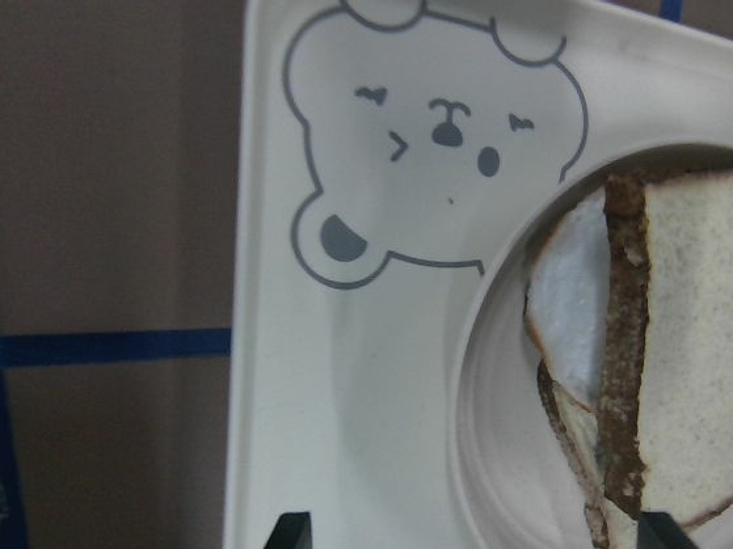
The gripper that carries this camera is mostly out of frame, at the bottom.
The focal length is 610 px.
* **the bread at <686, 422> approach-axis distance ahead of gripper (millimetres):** 67
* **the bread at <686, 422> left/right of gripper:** right
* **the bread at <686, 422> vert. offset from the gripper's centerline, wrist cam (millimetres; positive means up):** +11
